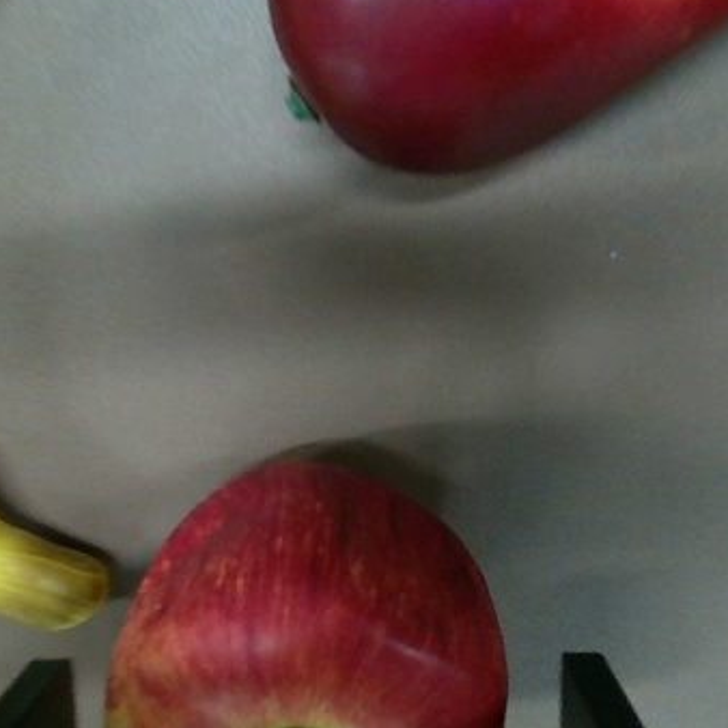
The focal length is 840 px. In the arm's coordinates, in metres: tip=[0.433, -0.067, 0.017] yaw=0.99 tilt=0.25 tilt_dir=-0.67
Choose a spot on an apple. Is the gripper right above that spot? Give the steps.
Apple: at (309, 686)
Going straight down, the gripper lands at: (322, 676)
Error right in the picture ≈ 0.002 m
Error up in the picture ≈ 0.028 m
Picture right, in the arm's axes = (cos(yaw), sin(yaw)) = (cos(0.99), sin(0.99)) = (0.549, 0.836)
Picture up, in the arm's axes = (-sin(yaw), cos(yaw)) = (-0.836, 0.549)
Move = error right · picture right + error up · picture up = 0.002 · (0.549, 0.836) + 0.028 · (-0.836, 0.549) = (-0.022, 0.017) m
Target = tip + move = (0.433, -0.067) + (-0.022, 0.017) = (0.411, -0.050) m
Distance to move = √((-0.022)² + 0.017²) = 0.028 m
Lined up (within 0.02 m)? 0.028 ≥ 0.02, so no
